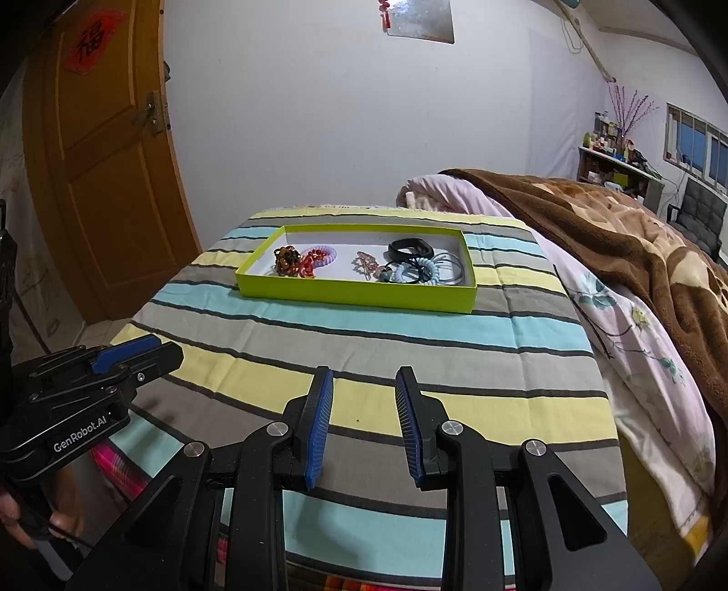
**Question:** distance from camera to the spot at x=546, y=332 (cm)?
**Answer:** Approx. 24.9 centimetres.

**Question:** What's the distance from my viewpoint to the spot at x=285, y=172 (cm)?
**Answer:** Approx. 125.7 centimetres.

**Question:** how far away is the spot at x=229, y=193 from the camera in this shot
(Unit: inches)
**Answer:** Approx. 48.9 inches.

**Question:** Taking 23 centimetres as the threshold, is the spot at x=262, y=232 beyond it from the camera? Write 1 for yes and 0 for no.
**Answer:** 1

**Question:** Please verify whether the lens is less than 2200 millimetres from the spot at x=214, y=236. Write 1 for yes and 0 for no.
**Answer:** 1

